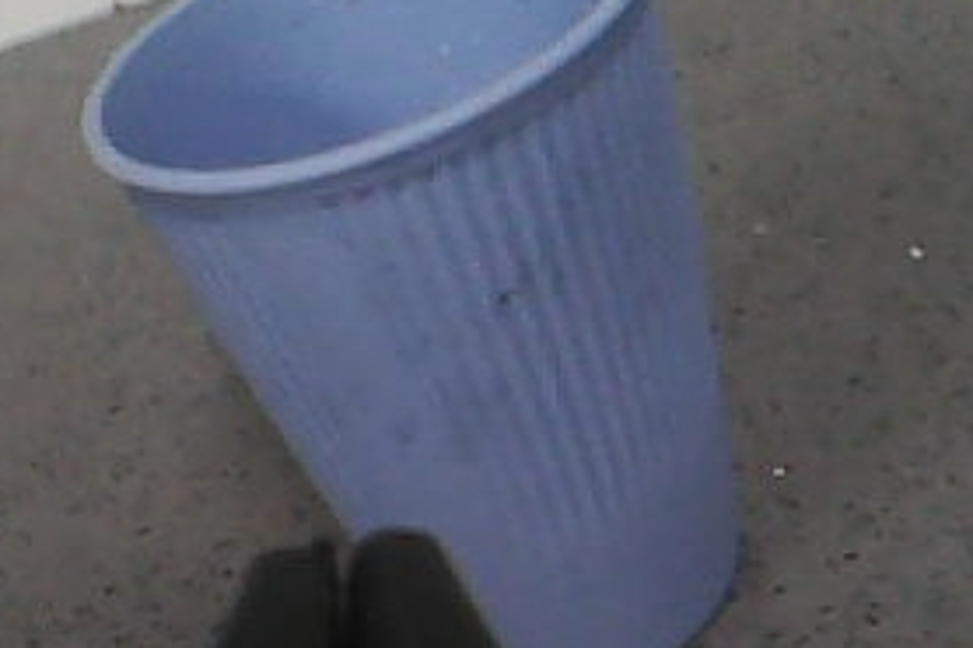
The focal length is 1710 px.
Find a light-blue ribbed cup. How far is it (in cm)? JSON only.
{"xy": [397, 141], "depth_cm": 19.9}
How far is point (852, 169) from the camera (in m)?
0.36
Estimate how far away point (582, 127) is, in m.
0.21
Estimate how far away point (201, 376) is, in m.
0.38
